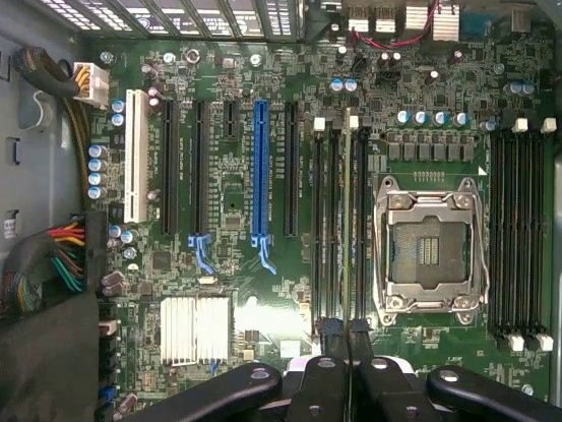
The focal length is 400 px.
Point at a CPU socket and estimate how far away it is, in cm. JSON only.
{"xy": [428, 241], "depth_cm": 27.7}
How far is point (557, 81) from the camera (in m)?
0.28
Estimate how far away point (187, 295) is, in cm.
27.1
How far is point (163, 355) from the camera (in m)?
0.26
